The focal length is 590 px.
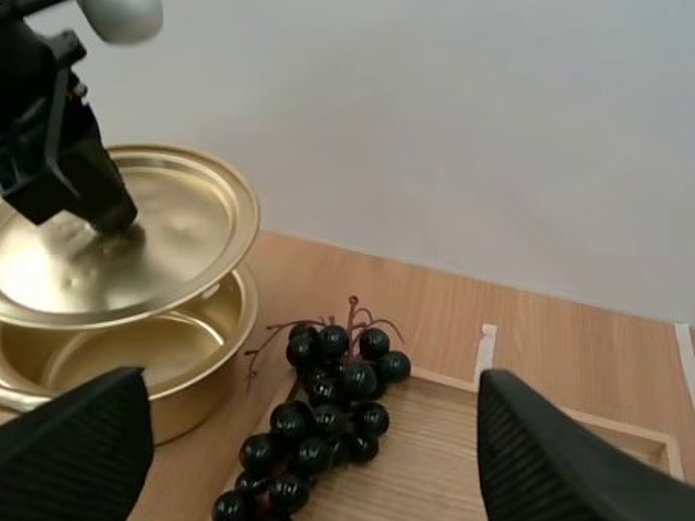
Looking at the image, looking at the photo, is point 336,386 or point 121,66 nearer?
point 336,386

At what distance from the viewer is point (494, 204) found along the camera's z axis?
19.19 inches

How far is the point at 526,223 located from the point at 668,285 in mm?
130

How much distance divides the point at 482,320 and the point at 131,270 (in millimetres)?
285

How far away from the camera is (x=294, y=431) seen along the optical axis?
0.326 meters

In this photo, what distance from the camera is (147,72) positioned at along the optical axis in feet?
1.691

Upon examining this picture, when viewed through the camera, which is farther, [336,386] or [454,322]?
[454,322]

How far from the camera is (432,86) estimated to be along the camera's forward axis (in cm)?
44.4

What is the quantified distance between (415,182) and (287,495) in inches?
11.11

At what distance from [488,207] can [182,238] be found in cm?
25.7

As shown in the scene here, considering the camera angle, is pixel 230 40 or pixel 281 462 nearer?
pixel 281 462

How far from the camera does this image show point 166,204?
14.88 inches

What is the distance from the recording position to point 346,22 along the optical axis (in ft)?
1.427

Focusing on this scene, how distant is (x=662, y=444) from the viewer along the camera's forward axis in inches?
14.76

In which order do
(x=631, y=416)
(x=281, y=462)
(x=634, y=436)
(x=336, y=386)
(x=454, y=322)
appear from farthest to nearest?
(x=454, y=322) → (x=631, y=416) → (x=634, y=436) → (x=336, y=386) → (x=281, y=462)

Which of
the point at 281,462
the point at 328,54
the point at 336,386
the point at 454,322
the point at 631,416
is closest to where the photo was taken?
the point at 281,462

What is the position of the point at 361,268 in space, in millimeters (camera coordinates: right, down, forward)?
(14, 7, 539)

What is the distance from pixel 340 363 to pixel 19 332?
0.672 ft

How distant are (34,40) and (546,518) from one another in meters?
0.280

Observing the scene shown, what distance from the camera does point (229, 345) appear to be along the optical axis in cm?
36.4

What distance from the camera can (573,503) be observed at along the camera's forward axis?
71 millimetres

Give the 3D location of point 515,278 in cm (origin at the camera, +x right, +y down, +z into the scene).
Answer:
(15.1, 1.6, 52.3)

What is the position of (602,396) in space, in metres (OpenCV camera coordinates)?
(0.190, 0.101, 0.432)
